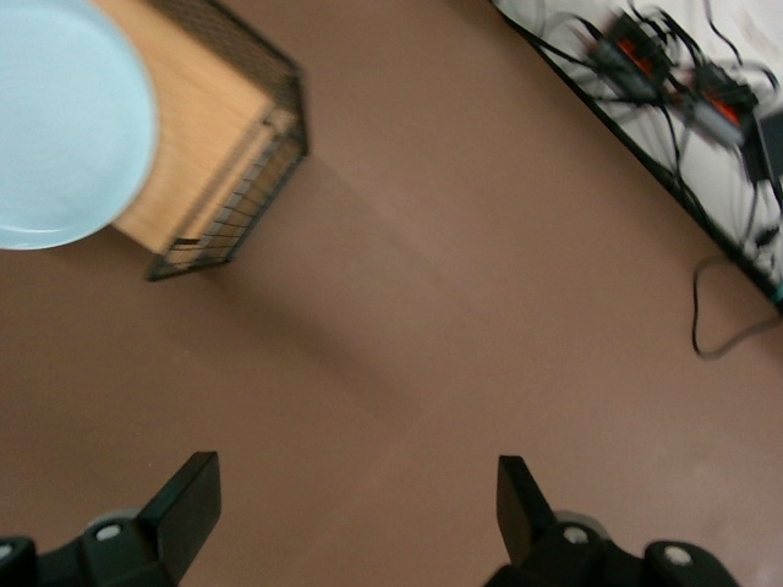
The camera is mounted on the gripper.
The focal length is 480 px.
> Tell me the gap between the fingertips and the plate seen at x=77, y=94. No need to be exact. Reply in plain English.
The separation between the fingertips and the plate seen at x=77, y=94 measures 34 cm.
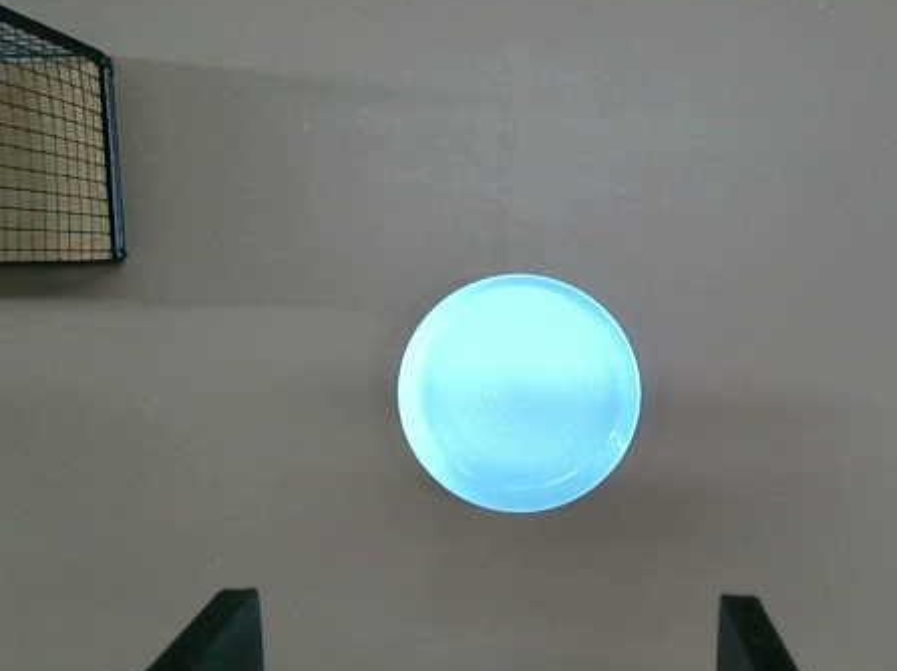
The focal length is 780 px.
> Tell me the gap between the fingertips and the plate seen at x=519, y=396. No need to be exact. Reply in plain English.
The separation between the fingertips and the plate seen at x=519, y=396 measures 45 cm.
